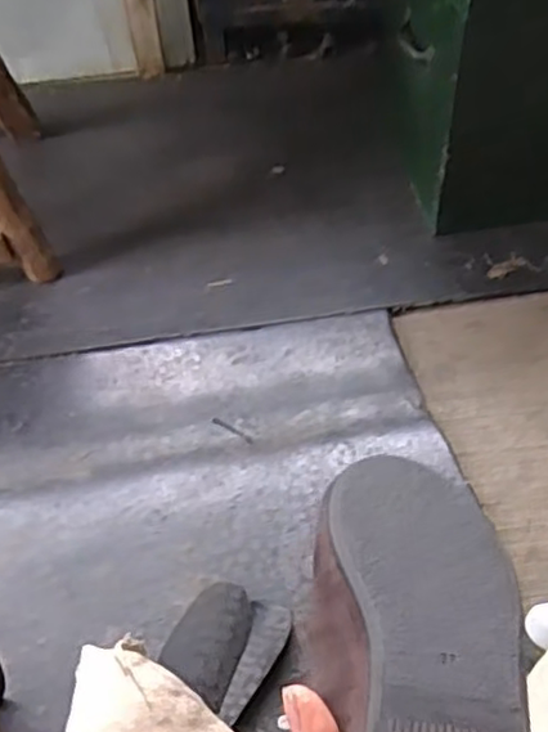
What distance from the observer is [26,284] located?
1.080 metres

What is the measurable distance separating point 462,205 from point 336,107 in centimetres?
28.7

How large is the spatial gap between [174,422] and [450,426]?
1.060 feet

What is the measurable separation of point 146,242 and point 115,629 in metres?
0.539

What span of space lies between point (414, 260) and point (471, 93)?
0.712 feet

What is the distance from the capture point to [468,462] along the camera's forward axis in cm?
93.0

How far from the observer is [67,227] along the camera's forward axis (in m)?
1.135

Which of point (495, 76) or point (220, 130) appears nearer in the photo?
point (495, 76)

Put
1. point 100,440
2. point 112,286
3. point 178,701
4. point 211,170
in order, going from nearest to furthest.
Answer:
point 178,701 → point 100,440 → point 112,286 → point 211,170

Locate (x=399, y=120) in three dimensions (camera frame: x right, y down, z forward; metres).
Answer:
(0.182, -0.345, 1.228)

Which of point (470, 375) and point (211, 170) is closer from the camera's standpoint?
point (470, 375)

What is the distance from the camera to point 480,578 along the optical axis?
0.324m

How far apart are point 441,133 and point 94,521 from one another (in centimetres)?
61.0

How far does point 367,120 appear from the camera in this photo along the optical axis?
1245 mm

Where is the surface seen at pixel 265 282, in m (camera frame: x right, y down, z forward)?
(-0.009, -0.103, 1.086)

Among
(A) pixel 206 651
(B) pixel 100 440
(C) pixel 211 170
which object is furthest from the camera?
(C) pixel 211 170

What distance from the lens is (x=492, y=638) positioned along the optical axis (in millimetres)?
298

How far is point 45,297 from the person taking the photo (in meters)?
1.062

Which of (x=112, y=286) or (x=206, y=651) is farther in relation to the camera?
(x=112, y=286)

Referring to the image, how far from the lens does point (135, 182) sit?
1.203 m

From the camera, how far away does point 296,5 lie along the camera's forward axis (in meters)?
1.292

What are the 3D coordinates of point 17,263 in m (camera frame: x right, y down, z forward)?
(-0.310, -0.120, 1.068)

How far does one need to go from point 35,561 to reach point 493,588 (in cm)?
63.3
